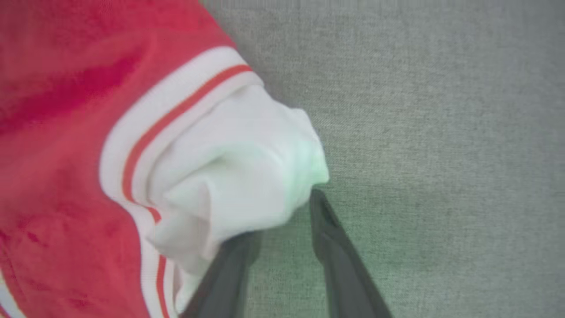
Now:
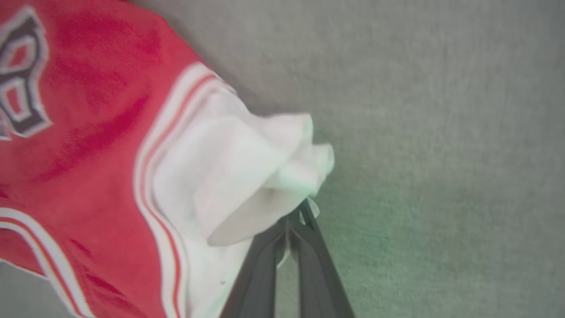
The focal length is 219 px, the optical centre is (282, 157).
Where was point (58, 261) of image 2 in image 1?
out of view
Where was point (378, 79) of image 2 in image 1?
[236, 15]
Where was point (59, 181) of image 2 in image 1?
out of view
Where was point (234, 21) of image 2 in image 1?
out of view
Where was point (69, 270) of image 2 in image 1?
out of view
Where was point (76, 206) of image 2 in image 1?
out of view
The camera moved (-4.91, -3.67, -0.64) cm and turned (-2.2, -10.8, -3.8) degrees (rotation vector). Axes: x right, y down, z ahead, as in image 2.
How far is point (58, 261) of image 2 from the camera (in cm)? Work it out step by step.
In image 1: out of view, so can't triangulate
Depth by eye ≈ 13.6 cm
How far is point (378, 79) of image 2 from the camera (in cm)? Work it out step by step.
In image 1: (236, 15)
Lens distortion: small
With the camera's turn undone = (236, 15) rotated by (2.2, 10.8, 3.8) degrees = (287, 4)
Shift in x = 287 − 378 = -91 px
Pixels from centre = 287 − 282 = 5 px
Depth = (focal length × move right − pixels from centre × move ahead) ÷ shift = (219 × (-4.91) − 5 × (-0.64)) ÷ (-91) = (-1075.29 − (-3.2)) ÷ (-91) = -1072.09 ÷ (-91) = 11.8 cm
